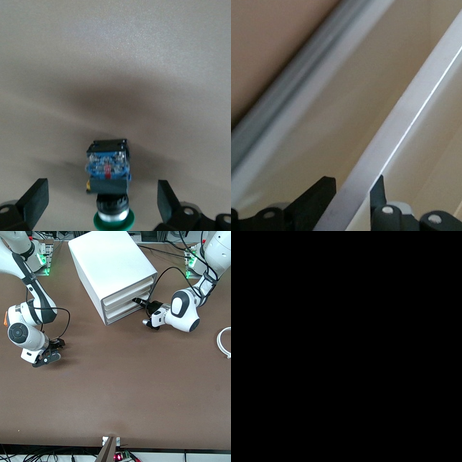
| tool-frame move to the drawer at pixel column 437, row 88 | 1.8 in right, 2.4 in up and 0.5 in back |
